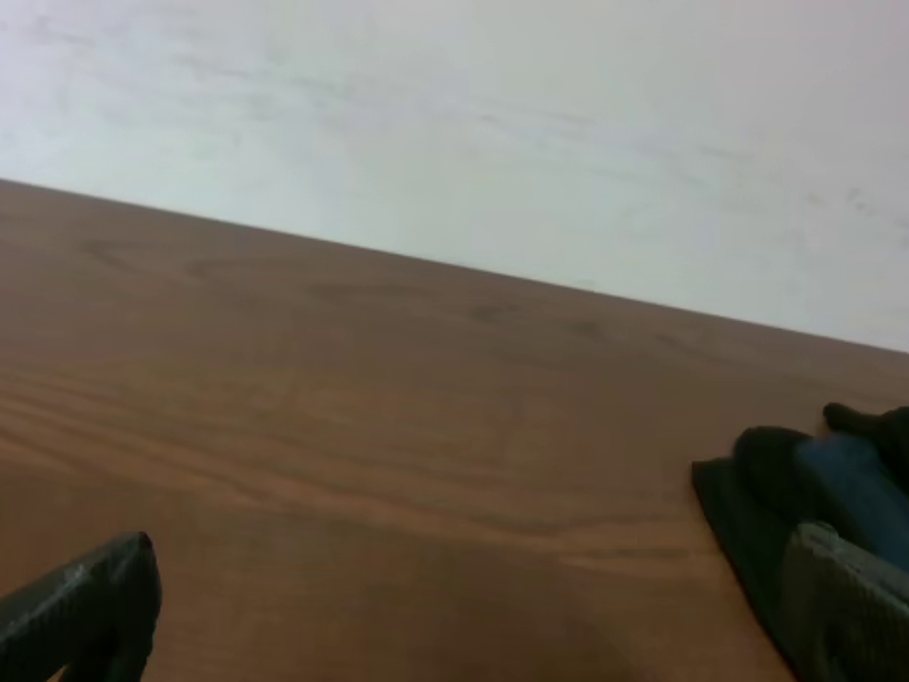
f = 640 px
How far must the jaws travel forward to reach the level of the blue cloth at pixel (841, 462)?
0.259 m.
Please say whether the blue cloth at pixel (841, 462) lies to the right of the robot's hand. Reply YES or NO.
YES.
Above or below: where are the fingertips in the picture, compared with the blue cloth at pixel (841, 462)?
Below.
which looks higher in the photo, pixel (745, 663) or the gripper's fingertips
The gripper's fingertips.
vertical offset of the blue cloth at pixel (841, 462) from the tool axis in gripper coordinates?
0.156 m down.
